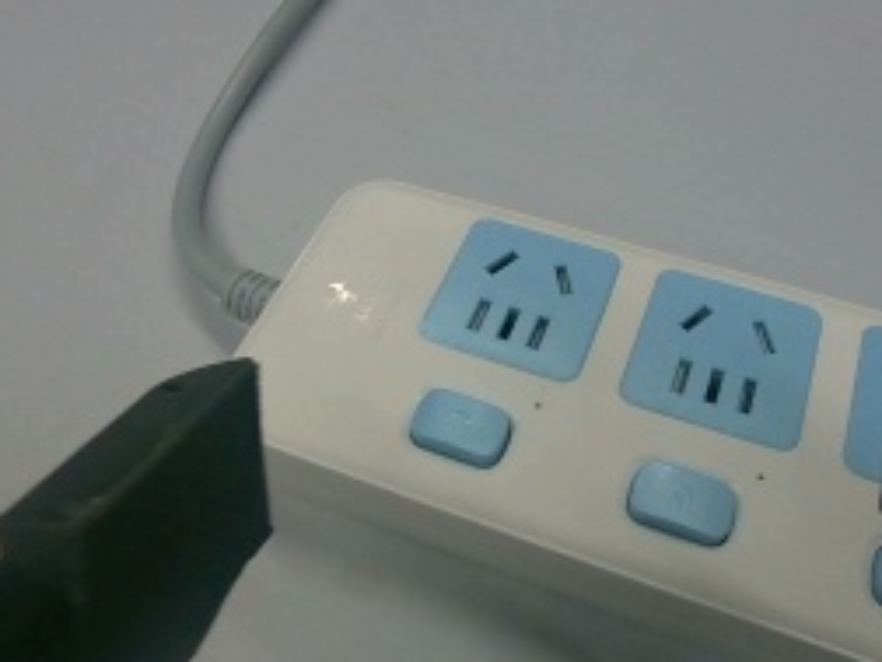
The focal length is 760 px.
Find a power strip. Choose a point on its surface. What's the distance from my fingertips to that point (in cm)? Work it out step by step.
Where the fingertips would meet: pixel (566, 397), depth ≈ 11.2 cm
Power strip: pixel (575, 404), depth ≈ 14.5 cm
Forward = object depth - fingertip depth = 14.5 - 11.2 = 3.3 cm
Right of the fingertips ≈ 0.4 cm
Down from the fingertips ≈ 0.3 cm
Distance = sqrt(forward^2 + right^2 + down^2) = sqrt(3.3^2 + 0.4^2 + 0.3^2) = 3.3 cm
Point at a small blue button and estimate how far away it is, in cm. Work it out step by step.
Pixel: (680, 502)
Edge pixels: (635, 487), (732, 519)
Size in the image = sqrt((732 - 635)^2 + (519 - 487)^2) = 102 px
True size ≈ 1.7 cm
Depth = focal length * true size / size in the image = 760 * 1.7 / 102 = 12.7 cm
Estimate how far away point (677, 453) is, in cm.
13.9
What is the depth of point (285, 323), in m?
0.157
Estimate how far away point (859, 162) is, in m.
0.216
